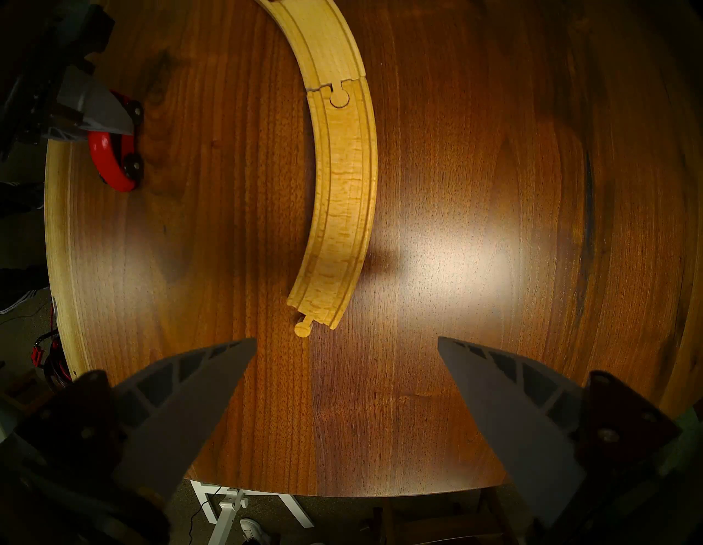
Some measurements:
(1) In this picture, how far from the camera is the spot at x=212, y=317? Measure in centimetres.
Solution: About 20.2 centimetres.
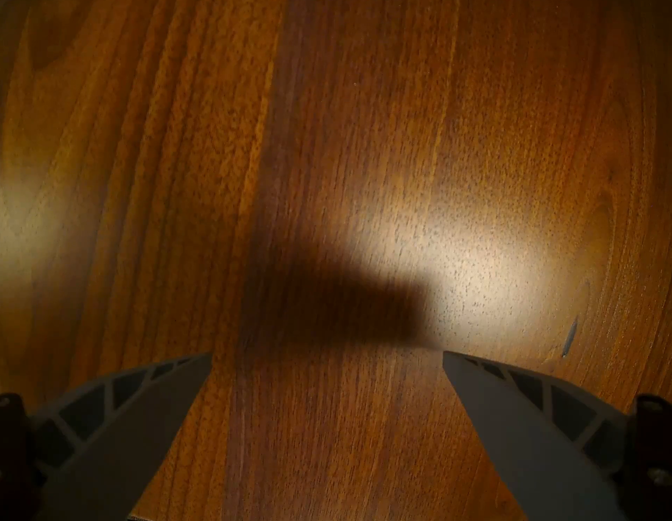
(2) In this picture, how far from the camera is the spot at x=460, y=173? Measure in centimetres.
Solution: About 12.9 centimetres.
